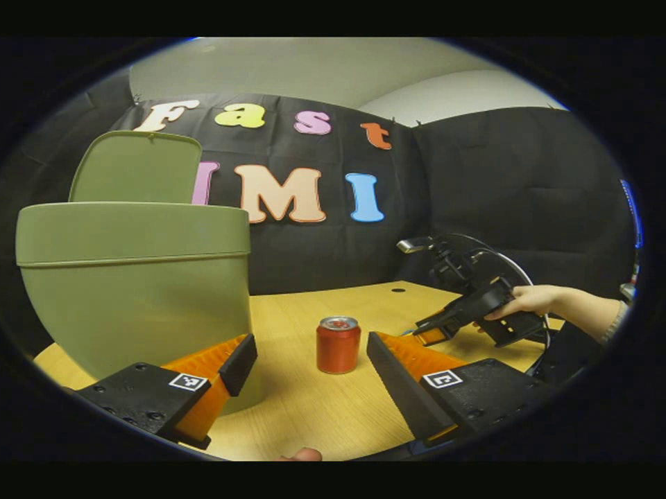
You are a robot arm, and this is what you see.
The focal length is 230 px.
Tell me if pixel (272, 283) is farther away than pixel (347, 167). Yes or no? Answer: no
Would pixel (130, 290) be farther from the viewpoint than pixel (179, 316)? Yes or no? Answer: no
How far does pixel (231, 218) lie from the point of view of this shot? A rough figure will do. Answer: approximately 16cm
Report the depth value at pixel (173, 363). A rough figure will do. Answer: approximately 8cm
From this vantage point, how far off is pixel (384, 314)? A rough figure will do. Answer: approximately 59cm
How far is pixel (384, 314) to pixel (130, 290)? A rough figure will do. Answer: approximately 60cm
